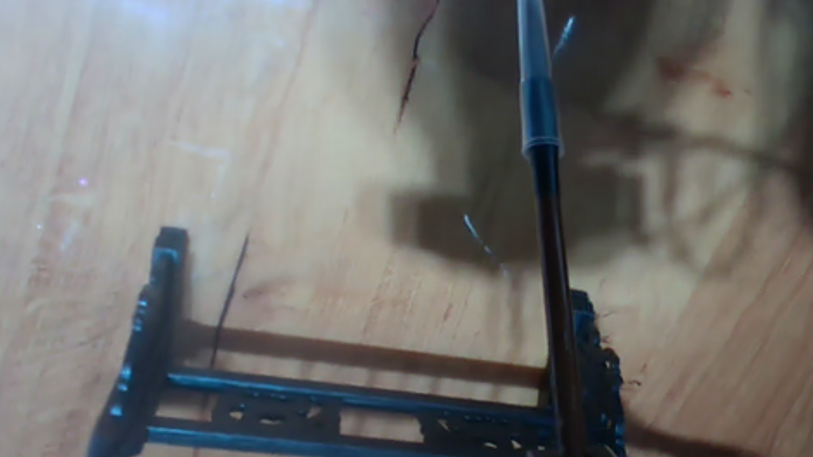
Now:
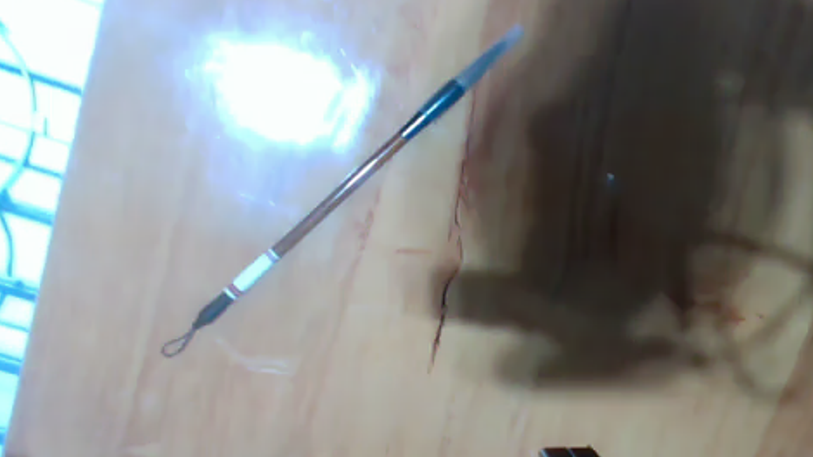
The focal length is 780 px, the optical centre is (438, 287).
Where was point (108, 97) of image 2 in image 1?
out of view
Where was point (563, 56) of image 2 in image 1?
out of view
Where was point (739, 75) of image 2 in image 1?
out of view
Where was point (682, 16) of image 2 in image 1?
out of view
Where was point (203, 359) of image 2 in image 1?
[142, 98]
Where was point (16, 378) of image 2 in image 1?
out of view
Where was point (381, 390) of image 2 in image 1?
[341, 148]
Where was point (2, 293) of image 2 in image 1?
out of view
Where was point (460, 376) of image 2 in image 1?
[428, 139]
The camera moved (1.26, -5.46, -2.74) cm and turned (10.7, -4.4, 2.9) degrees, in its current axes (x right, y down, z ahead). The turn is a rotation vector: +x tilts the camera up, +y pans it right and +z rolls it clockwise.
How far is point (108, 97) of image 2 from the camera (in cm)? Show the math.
In image 1: out of view, so can't triangulate
Estimated depth ~ 42.0 cm
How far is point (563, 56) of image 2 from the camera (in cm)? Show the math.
In image 1: out of view, so can't triangulate
Estimated depth ~ 43.6 cm
